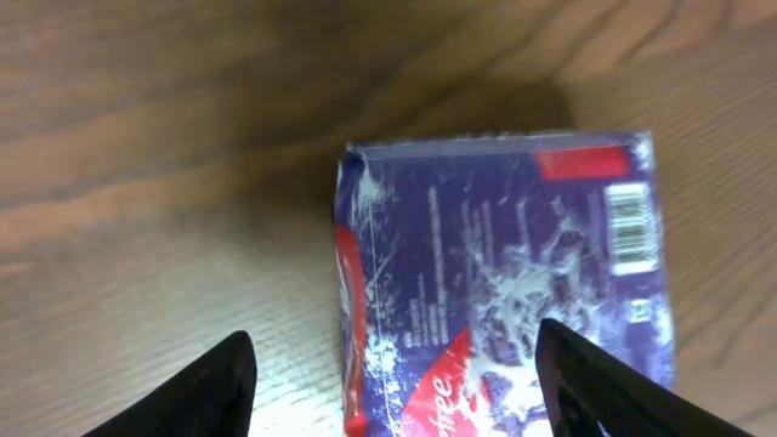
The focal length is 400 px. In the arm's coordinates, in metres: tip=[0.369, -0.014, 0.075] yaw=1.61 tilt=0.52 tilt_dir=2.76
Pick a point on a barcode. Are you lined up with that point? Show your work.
Barcode: at (633, 217)
Spot straight below the gripper: (366, 335)
Error right in the picture ≈ 0.099 m
Error up in the picture ≈ 0.037 m
Picture right, in the arm's axes = (cos(yaw), sin(yaw)) = (cos(1.61), sin(1.61)) = (-0.039, 0.999)
Picture up, in the arm's axes = (-sin(yaw), cos(yaw)) = (-0.999, -0.039)
Move = error right * picture right + error up * picture up = 0.099 * (-0.039, 0.999) + 0.037 * (-0.999, -0.039) = (-0.041, 0.097) m
New position = tip + move = (0.369, -0.014) + (-0.041, 0.097) = (0.328, 0.083) m
Length of the move = sqrt((-0.041)^2 + 0.097^2) = 0.105 m
Lined up (within 0.02 m)? 0.105 >= 0.02, so no
